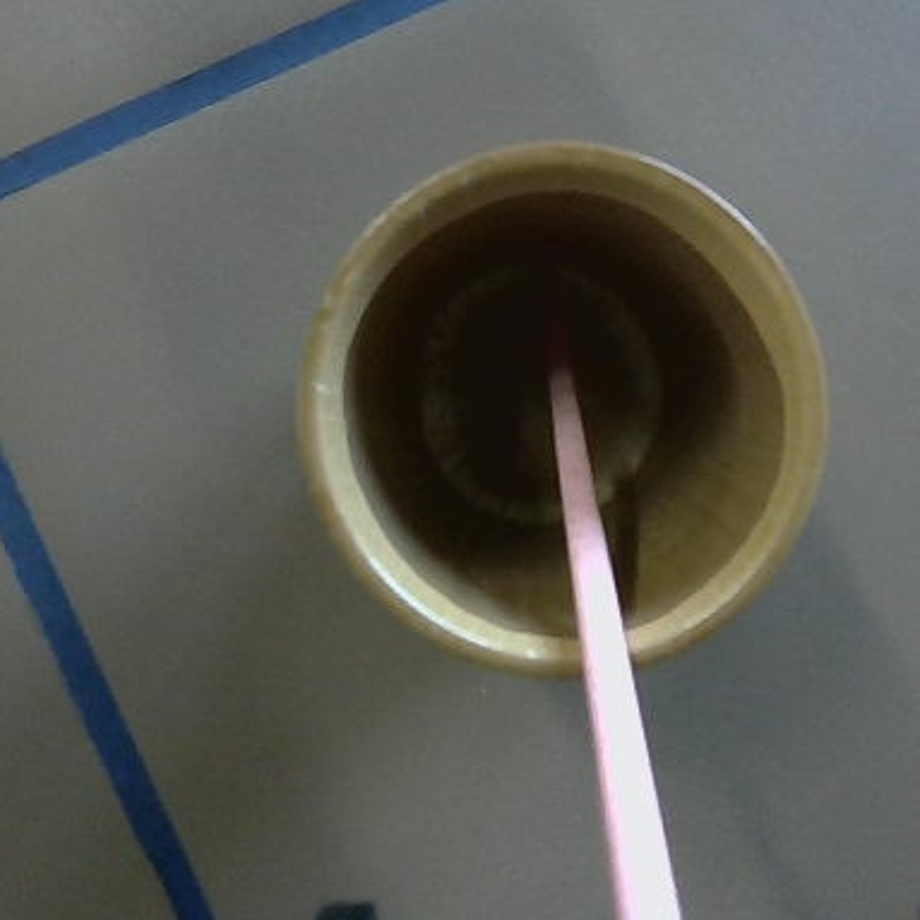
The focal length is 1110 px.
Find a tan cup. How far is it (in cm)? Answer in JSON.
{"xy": [423, 397], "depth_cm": 28.6}
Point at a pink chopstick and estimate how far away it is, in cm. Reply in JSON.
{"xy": [630, 805], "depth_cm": 13.7}
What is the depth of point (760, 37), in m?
0.30
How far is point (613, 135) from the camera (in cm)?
30.3
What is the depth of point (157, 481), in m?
0.30
